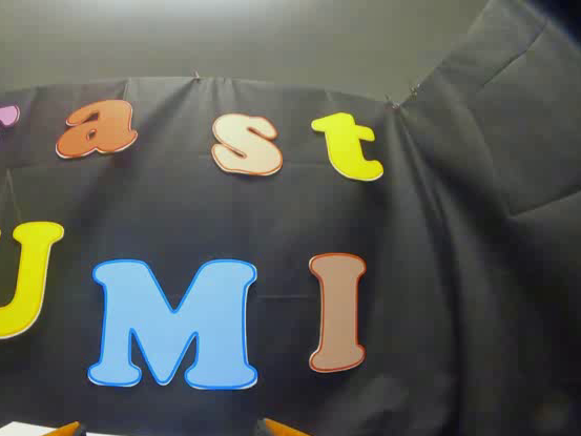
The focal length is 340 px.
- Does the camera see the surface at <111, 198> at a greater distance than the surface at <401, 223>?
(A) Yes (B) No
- (B)
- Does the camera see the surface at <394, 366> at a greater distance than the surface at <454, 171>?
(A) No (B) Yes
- (A)
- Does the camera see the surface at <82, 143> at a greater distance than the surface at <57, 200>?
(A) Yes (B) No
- (A)
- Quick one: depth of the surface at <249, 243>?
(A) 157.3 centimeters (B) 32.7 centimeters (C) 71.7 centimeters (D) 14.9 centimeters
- (C)
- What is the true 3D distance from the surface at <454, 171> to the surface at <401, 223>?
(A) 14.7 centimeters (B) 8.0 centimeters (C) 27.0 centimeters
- (C)
